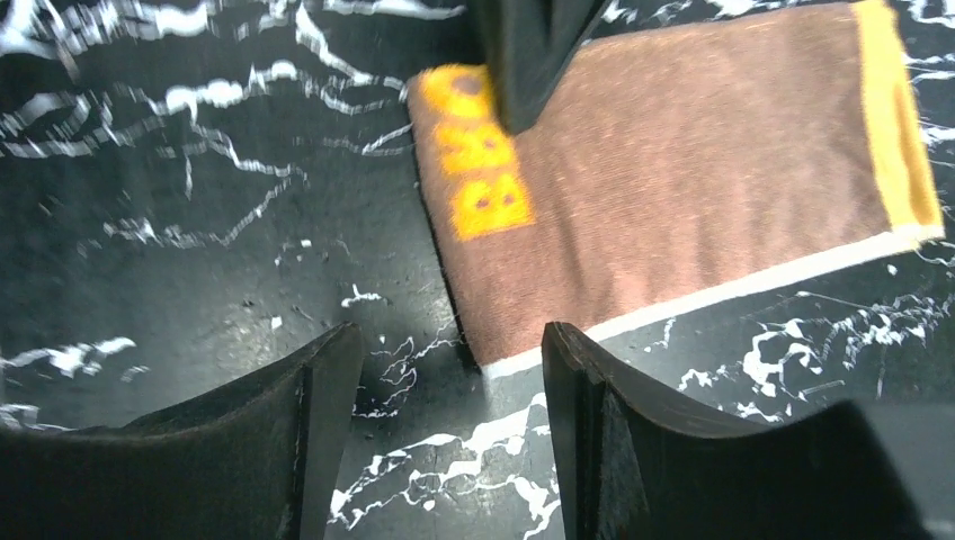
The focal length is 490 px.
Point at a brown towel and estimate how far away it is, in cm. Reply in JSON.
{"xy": [714, 174], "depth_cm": 22.6}
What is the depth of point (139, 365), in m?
0.18
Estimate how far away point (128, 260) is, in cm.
18.8
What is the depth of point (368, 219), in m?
0.21
